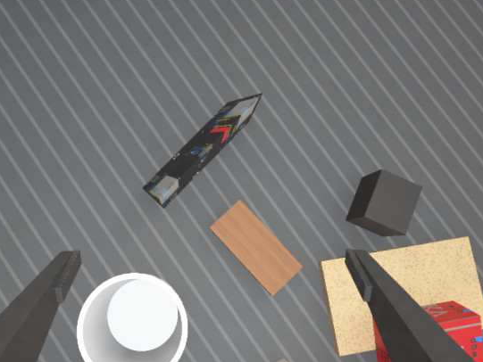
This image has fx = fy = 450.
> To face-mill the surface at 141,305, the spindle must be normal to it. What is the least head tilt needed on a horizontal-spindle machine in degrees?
Roughly 90 degrees
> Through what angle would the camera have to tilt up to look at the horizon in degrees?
Roughly 79 degrees
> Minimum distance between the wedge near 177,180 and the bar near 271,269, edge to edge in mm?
Roughly 39mm
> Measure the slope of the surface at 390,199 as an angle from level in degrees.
Roughly 0 degrees
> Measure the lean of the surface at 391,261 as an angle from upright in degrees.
Roughly 90 degrees
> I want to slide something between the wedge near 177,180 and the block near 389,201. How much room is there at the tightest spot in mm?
Roughly 111mm
